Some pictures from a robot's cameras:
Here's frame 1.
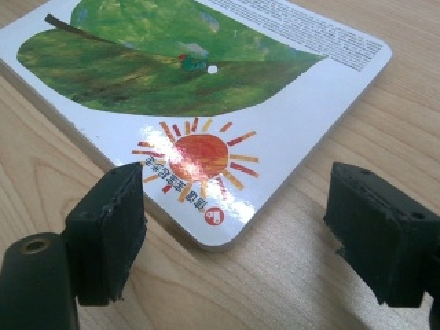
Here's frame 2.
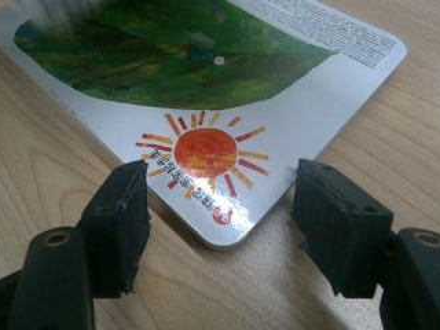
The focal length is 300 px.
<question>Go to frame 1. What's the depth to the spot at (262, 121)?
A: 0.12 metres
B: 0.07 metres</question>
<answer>A: 0.12 metres</answer>
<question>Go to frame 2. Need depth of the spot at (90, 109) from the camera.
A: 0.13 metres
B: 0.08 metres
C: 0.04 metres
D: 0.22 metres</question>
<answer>A: 0.13 metres</answer>
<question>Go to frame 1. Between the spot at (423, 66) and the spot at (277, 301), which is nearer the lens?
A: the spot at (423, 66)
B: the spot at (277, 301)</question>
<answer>B: the spot at (277, 301)</answer>
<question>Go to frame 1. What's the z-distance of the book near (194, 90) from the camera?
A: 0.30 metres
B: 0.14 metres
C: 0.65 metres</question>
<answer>B: 0.14 metres</answer>
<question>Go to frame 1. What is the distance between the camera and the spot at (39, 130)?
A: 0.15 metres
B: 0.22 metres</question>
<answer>A: 0.15 metres</answer>
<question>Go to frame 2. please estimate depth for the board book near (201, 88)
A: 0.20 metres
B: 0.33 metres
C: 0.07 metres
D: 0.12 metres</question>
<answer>D: 0.12 metres</answer>
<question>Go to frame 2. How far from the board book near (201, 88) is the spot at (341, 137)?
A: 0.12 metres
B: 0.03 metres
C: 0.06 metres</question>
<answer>C: 0.06 metres</answer>
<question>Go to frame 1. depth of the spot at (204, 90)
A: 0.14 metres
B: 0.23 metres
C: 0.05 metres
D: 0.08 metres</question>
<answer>A: 0.14 metres</answer>
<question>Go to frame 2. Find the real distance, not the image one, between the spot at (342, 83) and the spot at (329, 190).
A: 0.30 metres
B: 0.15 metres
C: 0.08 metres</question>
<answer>C: 0.08 metres</answer>
